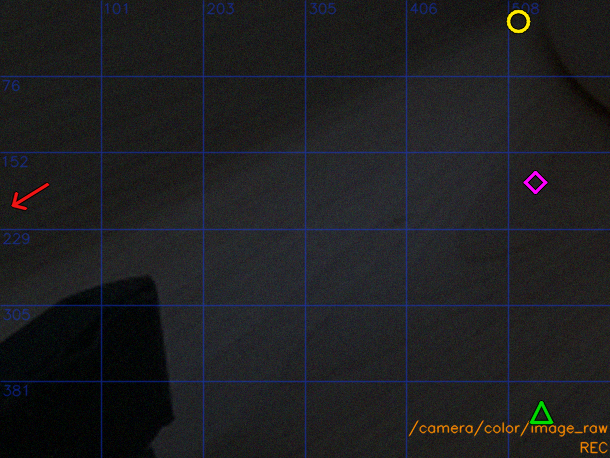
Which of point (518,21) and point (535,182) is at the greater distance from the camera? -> point (518,21)
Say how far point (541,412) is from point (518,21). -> approximately 113 mm
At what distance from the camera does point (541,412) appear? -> approximately 114 mm
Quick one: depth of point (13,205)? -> approximately 141 mm
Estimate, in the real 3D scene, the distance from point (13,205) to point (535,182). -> approximately 113 mm
